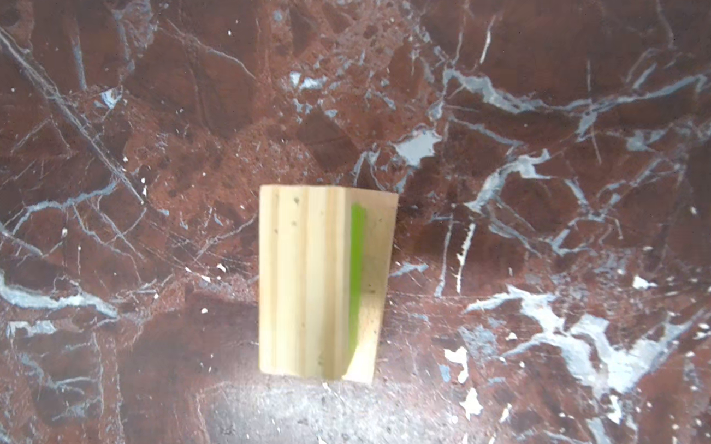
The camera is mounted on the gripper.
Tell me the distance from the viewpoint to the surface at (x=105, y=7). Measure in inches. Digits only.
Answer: 8.4
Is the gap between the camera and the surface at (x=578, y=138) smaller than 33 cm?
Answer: Yes.
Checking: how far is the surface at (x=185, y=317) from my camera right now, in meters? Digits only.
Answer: 0.206
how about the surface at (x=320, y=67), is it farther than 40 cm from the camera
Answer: No.
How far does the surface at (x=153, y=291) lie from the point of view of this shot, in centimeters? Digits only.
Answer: 20.9
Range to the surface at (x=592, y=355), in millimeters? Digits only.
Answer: 175
